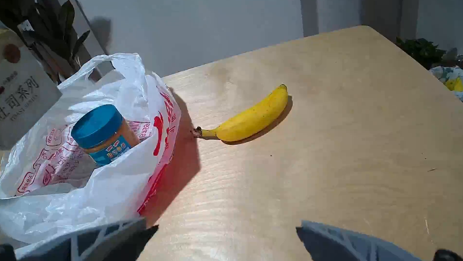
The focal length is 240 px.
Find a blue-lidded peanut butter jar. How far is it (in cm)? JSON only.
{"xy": [101, 132], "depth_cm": 30.4}
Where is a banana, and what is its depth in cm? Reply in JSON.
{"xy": [252, 120], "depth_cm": 32.0}
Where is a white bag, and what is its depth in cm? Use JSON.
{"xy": [54, 200], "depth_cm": 26.3}
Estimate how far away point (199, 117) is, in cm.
40.9
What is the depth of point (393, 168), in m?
0.24
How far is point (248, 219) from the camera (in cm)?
25.2
